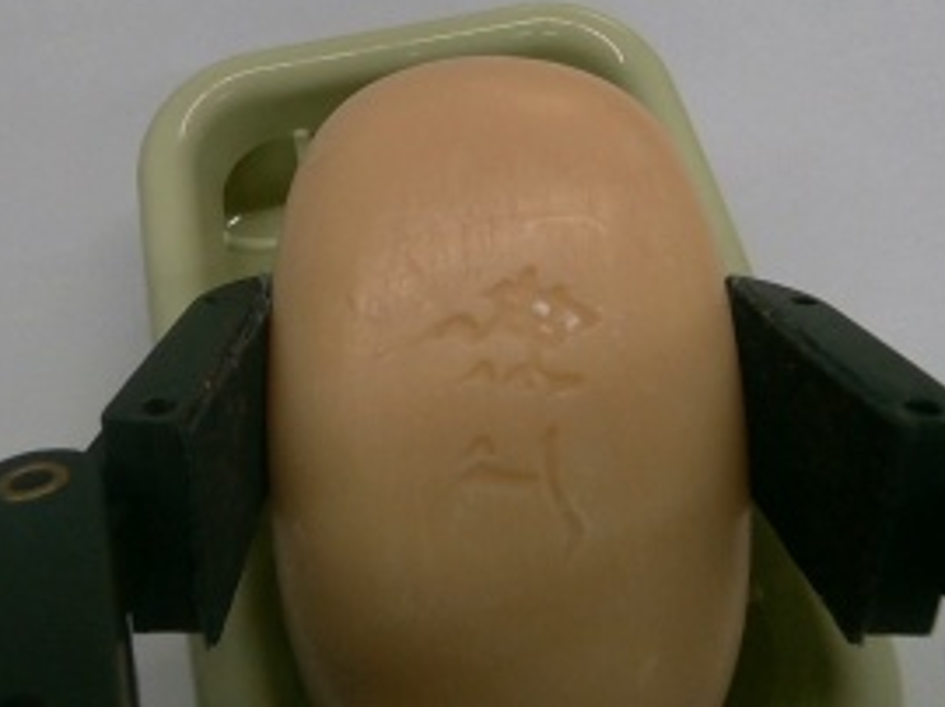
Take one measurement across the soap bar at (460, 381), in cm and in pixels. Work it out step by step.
True size ≈ 5.1 cm
Endpoints: (271, 381), (736, 381)
Size in the image = 736 - 271 = 465 px
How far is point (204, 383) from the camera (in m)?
0.072
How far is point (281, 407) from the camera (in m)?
0.083
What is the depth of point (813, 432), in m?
0.076
